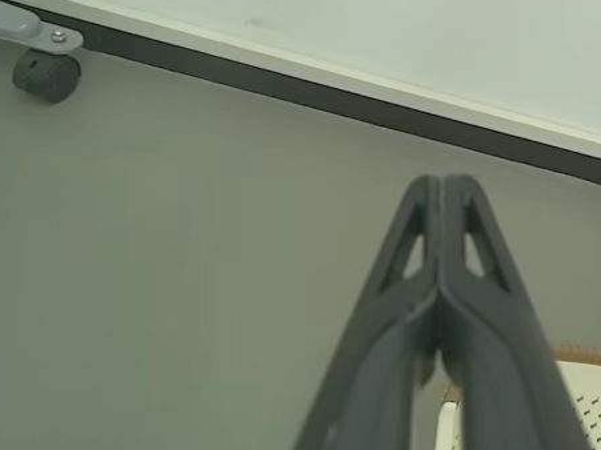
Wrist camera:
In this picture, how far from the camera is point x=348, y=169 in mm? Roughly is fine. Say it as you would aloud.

seven hundred thirty-eight millimetres

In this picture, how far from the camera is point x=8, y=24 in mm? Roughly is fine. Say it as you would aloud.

seven hundred four millimetres

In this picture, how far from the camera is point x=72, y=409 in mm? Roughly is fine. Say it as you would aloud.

five hundred forty millimetres

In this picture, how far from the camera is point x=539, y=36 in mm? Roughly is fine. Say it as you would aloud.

six hundred fifty-two millimetres

